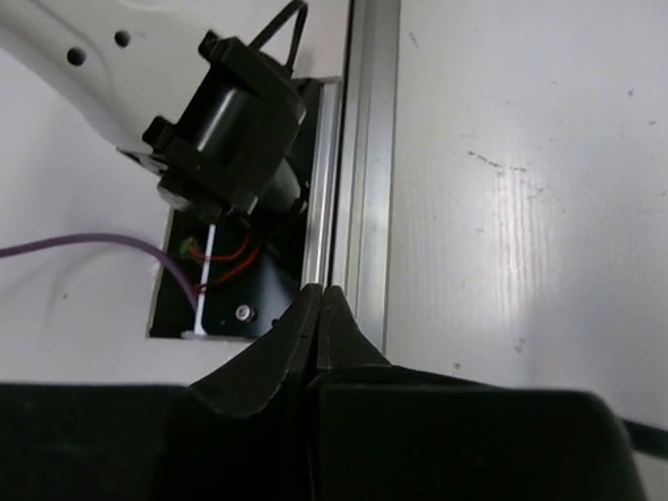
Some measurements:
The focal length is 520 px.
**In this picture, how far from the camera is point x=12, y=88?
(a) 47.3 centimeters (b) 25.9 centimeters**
a

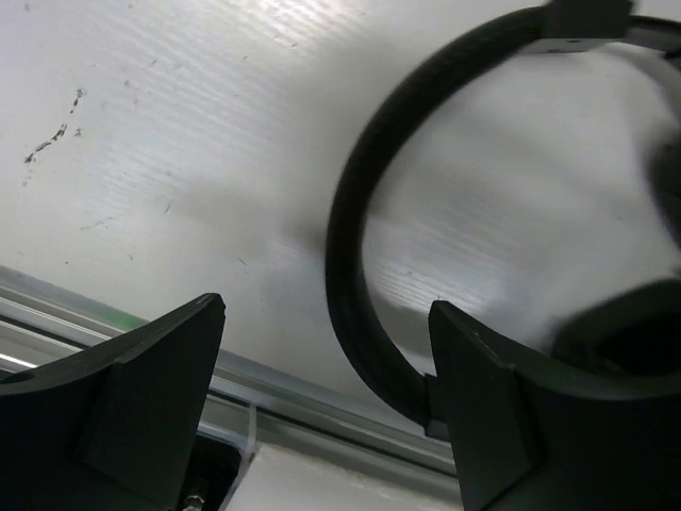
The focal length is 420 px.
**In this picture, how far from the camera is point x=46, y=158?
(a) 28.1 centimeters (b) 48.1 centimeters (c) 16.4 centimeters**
c

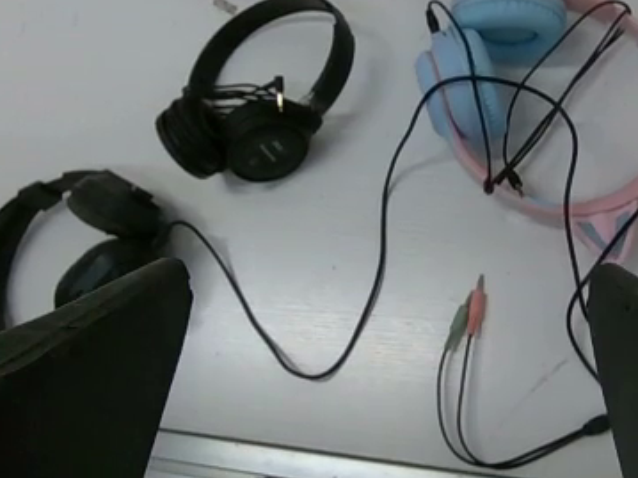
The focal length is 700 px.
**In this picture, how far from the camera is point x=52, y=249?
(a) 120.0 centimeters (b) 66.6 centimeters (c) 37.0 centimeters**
b

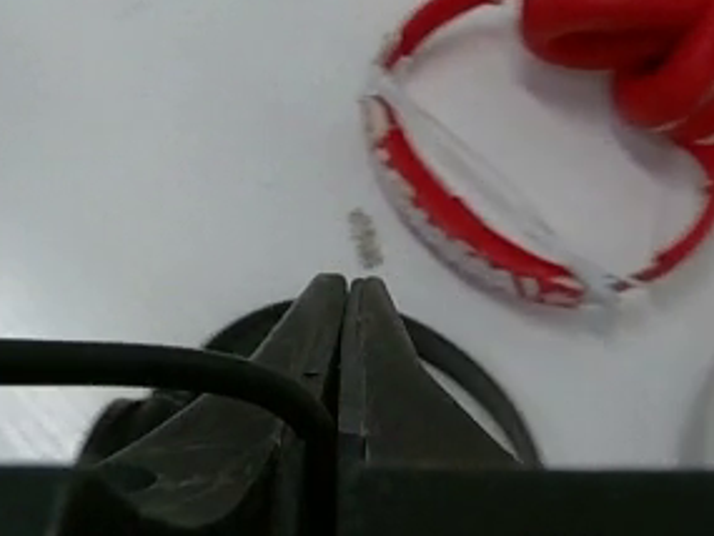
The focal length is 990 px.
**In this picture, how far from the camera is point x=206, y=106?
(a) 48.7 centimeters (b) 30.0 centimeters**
a

